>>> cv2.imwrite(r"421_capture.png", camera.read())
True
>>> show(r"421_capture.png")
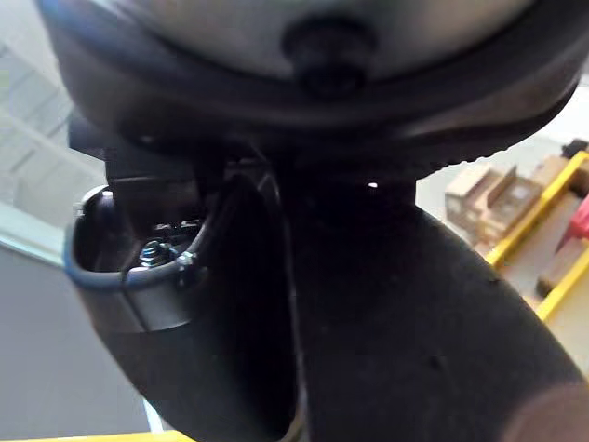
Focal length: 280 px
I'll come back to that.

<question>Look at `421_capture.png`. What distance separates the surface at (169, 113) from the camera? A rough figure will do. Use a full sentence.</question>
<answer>Along the camera's viewing axis, the surface at (169, 113) is 5 centimetres out.</answer>
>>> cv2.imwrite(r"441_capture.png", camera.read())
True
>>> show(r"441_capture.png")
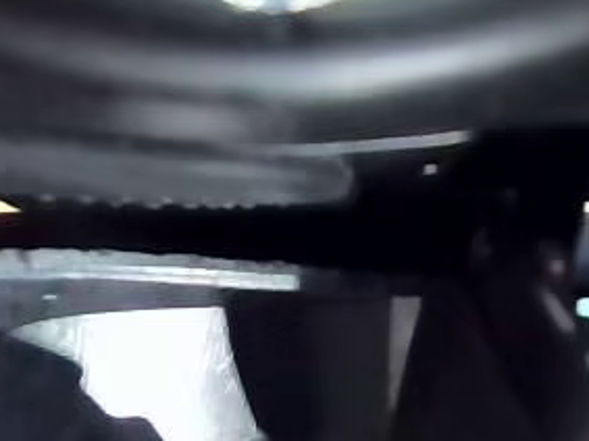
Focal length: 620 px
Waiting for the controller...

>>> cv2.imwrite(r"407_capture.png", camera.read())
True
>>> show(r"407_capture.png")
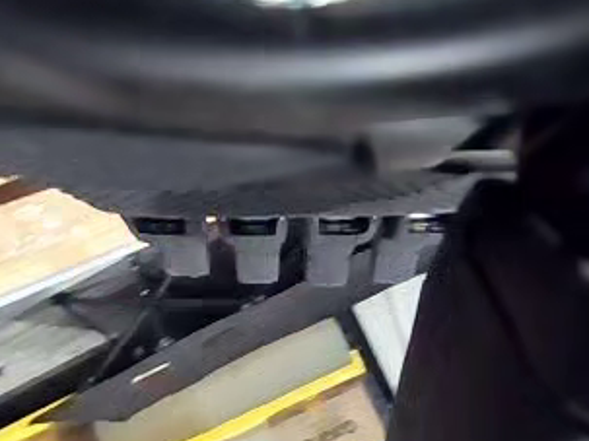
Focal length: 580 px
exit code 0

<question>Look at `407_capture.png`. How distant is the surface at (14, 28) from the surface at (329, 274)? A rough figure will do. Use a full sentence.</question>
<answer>The real-world distance between the surface at (329, 274) and the surface at (14, 28) is approximately 11 centimetres.</answer>
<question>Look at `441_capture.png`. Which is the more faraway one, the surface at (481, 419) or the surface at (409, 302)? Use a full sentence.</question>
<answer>Of the surface at (481, 419) and the surface at (409, 302), the more distant from the viewpoint is the surface at (409, 302).</answer>
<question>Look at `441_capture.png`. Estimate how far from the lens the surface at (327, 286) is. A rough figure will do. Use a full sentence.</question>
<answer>The depth of the surface at (327, 286) is 8 centimetres.</answer>
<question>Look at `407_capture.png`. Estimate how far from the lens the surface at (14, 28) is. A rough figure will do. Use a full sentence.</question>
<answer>The distance from the camera to the surface at (14, 28) is 5 centimetres.</answer>
